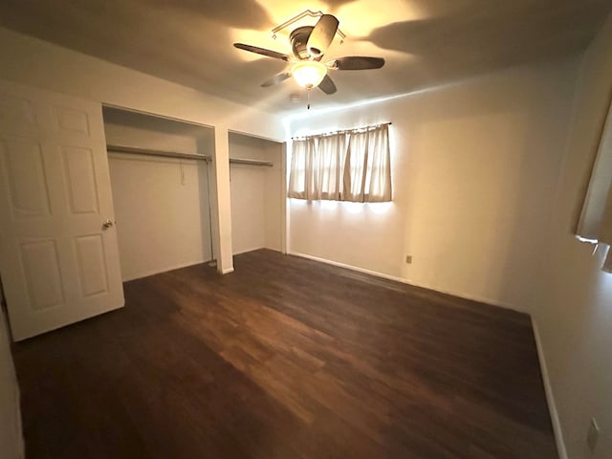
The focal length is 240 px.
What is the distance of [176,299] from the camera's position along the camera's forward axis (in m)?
2.80

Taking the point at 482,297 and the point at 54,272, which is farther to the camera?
the point at 482,297

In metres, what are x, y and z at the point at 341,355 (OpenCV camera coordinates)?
(0.29, 1.01, 1.92)

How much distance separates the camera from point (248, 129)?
369cm

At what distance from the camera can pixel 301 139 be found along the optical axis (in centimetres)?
408

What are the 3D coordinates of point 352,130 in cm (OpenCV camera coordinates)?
(68, -145, 349)

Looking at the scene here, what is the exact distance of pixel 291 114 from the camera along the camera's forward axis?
4.06 metres

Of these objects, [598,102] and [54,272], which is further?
[54,272]

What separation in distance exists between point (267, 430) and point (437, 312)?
81.6 inches

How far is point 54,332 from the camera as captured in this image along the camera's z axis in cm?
219

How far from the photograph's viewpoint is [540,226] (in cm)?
242

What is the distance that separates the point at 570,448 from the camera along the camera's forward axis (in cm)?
113

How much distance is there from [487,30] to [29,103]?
3.64m

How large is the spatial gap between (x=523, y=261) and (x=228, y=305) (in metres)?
3.22

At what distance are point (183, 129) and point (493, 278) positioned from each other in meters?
4.60

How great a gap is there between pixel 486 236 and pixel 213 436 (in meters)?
3.10

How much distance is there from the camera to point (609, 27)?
156 cm

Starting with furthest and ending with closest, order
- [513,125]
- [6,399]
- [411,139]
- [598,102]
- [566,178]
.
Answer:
1. [411,139]
2. [513,125]
3. [566,178]
4. [598,102]
5. [6,399]

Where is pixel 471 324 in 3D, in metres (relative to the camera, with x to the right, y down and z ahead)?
(1.63, 0.94, 2.35)

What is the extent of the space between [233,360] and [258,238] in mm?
3340

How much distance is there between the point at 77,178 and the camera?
2223 millimetres

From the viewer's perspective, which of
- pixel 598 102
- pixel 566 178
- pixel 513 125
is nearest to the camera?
pixel 598 102

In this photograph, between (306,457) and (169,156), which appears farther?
(169,156)
